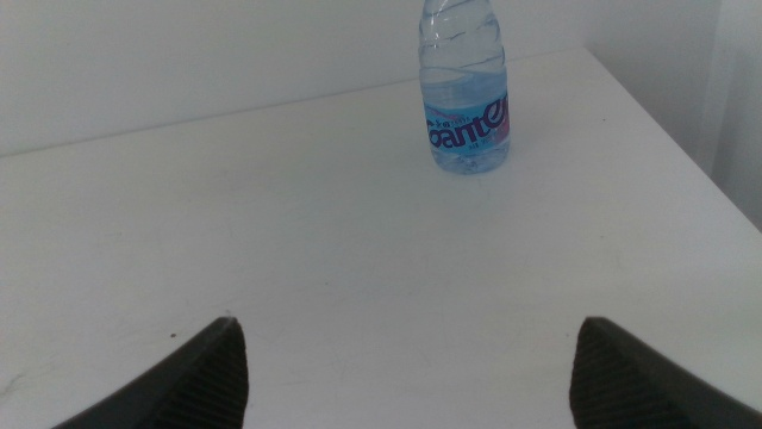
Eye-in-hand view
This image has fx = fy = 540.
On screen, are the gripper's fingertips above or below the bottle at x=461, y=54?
In the picture, the gripper's fingertips are below the bottle at x=461, y=54.
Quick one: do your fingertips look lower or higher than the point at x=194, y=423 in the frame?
In the frame, the fingertips appear higher than the point at x=194, y=423.
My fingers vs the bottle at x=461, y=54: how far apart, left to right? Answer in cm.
Close to 4.8 cm right.
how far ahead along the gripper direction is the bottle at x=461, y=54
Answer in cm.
About 29.0 cm, forward only.
